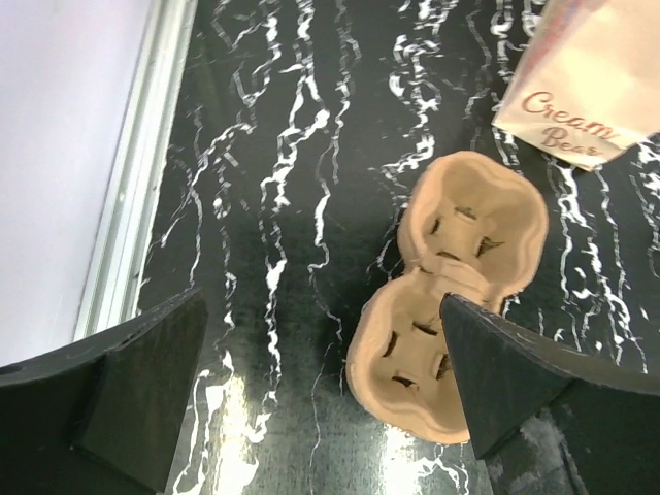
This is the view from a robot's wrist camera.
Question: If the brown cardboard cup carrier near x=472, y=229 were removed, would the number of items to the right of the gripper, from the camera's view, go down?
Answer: yes

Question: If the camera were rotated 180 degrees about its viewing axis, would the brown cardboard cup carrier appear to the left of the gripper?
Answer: yes

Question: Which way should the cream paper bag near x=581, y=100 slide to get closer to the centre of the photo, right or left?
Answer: left

